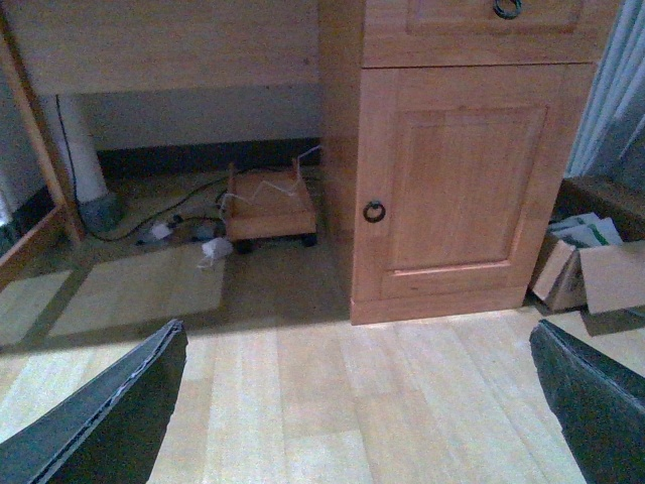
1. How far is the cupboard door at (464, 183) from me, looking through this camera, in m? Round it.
Approximately 0.76m
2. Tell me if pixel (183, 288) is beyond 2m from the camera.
No
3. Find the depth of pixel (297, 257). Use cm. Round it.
Approximately 112cm
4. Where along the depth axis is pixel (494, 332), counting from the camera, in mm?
Approximately 868mm
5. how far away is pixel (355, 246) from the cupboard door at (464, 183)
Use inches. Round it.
Approximately 9in
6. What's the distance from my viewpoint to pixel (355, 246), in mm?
Approximately 796mm
